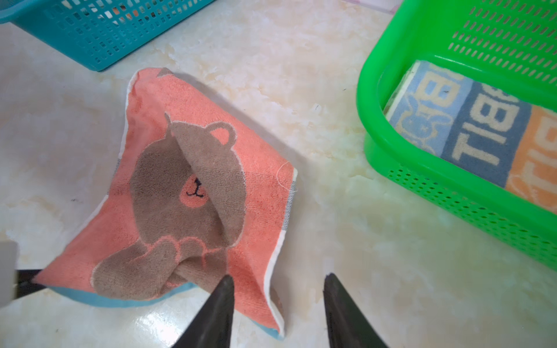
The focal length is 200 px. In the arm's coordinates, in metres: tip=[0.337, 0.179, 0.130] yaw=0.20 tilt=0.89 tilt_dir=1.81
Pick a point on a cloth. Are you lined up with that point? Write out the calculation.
Cloth: pixel (193, 186)
Where the gripper would land if lowered vertically: (281, 275)
Offset right in the picture ≈ -0.096 m
Offset up in the picture ≈ 0.086 m
Picture right, in the arm's axes = (cos(yaw), sin(yaw)) = (cos(0.20), sin(0.20)) = (0.980, 0.199)
Picture up, in the arm's axes = (-sin(yaw), cos(yaw)) = (-0.199, 0.980)
Move = offset right · picture right + offset up · picture up = -0.096 · (0.980, 0.199) + 0.086 · (-0.199, 0.980) = (-0.111, 0.065) m
New position = tip + move = (0.337, 0.179) + (-0.111, 0.065) = (0.226, 0.244) m
Distance to move = √((-0.111)² + 0.065²) = 0.129 m
Lined up (within 0.02 m)? 0.129 ≥ 0.02, so no
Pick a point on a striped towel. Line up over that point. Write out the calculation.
Striped towel: pixel (470, 132)
Where the gripper would land if lowered vertically: (281, 275)
Offset right in the picture ≈ 0.212 m
Offset up in the picture ≈ 0.131 m
Picture right, in the arm's axes = (cos(yaw), sin(yaw)) = (cos(0.20), sin(0.20)) = (0.980, 0.199)
Picture up, in the arm's axes = (-sin(yaw), cos(yaw)) = (-0.199, 0.980)
Move = offset right · picture right + offset up · picture up = 0.212 · (0.980, 0.199) + 0.131 · (-0.199, 0.980) = (0.182, 0.171) m
New position = tip + move = (0.337, 0.179) + (0.182, 0.171) = (0.519, 0.350) m
Distance to move = √(0.182² + 0.171²) = 0.250 m
Lined up before moving (within 0.02 m)? 0.250 ≥ 0.02, so no
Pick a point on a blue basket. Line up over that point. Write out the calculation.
Blue basket: pixel (99, 39)
Where the gripper would land if lowered vertically: (281, 275)
Offset right in the picture ≈ -0.253 m
Offset up in the picture ≈ 0.288 m
Picture right, in the arm's axes = (cos(yaw), sin(yaw)) = (cos(0.20), sin(0.20)) = (0.980, 0.199)
Picture up, in the arm's axes = (-sin(yaw), cos(yaw)) = (-0.199, 0.980)
Move = offset right · picture right + offset up · picture up = -0.253 · (0.980, 0.199) + 0.288 · (-0.199, 0.980) = (-0.305, 0.232) m
New position = tip + move = (0.337, 0.179) + (-0.305, 0.232) = (0.032, 0.411) m
Distance to move = √((-0.305)² + 0.232²) = 0.383 m
Lined up before moving (within 0.02 m)? 0.383 ≥ 0.02, so no
